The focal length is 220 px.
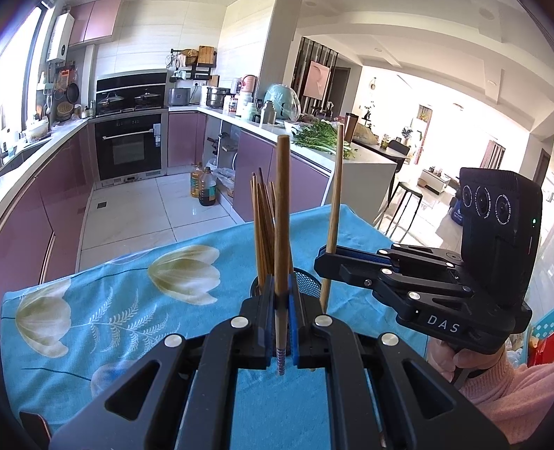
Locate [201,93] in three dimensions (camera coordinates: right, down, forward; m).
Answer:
(-0.905, -1.560, 2.114)

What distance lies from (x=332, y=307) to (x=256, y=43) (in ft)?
6.901

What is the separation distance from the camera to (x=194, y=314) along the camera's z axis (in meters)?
0.281

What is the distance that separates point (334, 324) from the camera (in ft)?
0.246

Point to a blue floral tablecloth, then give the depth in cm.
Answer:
(144, 314), 25.2 cm

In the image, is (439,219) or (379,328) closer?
(379,328)

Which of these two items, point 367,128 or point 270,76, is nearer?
point 270,76

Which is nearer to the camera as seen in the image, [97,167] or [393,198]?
[97,167]

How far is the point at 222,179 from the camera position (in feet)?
5.652

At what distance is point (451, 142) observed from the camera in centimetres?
383.3

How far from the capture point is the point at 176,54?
1775 millimetres

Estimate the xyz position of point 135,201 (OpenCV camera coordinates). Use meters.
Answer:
(-1.331, -0.221, 1.701)

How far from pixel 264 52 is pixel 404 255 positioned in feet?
6.369

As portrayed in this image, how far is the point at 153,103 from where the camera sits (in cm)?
178.1

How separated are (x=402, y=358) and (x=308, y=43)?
160.17 inches

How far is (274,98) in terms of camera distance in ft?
5.025

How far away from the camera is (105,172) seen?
1709 mm

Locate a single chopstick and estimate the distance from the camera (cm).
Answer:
[281,223], 10.0 cm

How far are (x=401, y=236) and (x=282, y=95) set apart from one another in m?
2.305
